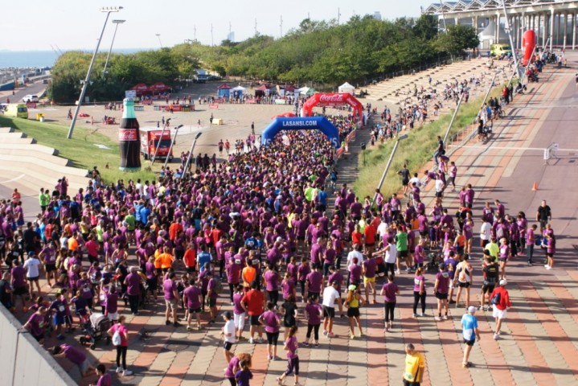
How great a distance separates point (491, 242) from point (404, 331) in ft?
12.0

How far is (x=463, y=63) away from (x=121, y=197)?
6410 centimetres

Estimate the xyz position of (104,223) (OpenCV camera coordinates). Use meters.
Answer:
(-4.60, 0.75, 17.64)

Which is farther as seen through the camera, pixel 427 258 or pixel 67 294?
pixel 427 258

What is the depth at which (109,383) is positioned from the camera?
31.7 feet

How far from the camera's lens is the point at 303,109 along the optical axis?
159 ft

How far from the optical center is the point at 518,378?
1134 centimetres

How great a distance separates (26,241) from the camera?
17.1 metres

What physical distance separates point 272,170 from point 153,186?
4.69 metres

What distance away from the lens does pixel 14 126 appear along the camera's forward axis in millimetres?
42969

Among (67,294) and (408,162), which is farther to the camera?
(408,162)

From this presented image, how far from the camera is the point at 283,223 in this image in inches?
664

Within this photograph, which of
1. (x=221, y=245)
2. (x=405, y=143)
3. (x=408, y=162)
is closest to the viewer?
(x=221, y=245)

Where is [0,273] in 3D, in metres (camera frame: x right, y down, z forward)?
(-6.28, 1.76, 15.36)

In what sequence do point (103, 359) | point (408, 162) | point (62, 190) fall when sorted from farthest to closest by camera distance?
point (408, 162)
point (62, 190)
point (103, 359)

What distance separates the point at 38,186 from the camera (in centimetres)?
3089

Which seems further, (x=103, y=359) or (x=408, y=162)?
(x=408, y=162)

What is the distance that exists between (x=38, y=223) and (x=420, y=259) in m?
9.91

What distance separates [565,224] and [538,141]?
12.5 metres

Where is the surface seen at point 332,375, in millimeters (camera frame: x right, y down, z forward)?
(717, 3019, 11648)

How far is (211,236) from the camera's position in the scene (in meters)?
16.7

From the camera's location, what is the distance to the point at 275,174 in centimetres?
2458

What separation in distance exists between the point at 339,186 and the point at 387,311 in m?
17.1
